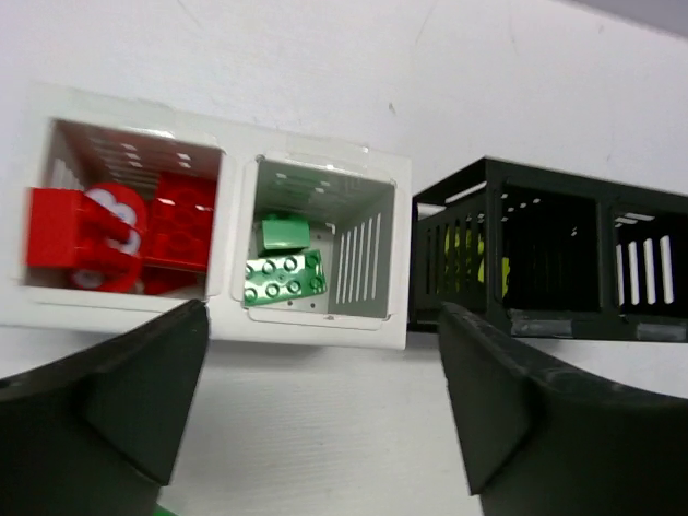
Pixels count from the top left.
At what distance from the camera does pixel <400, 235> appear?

approximately 231 millimetres

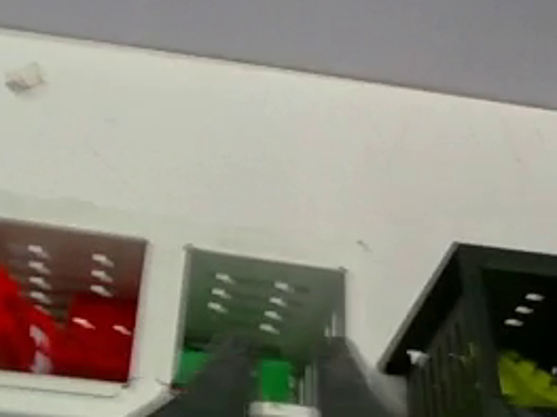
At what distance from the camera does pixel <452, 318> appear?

approximately 433 millimetres

